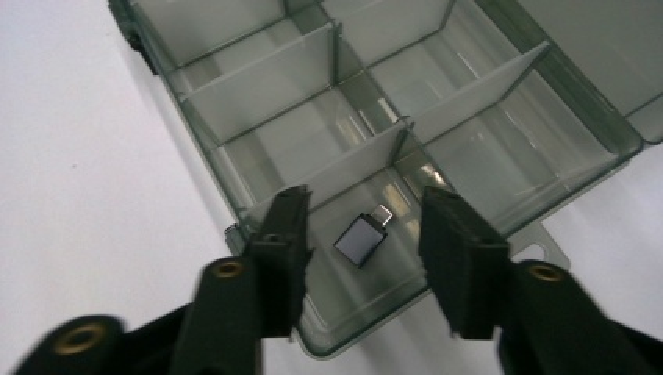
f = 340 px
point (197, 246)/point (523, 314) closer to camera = point (523, 314)
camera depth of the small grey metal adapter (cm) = 14.0
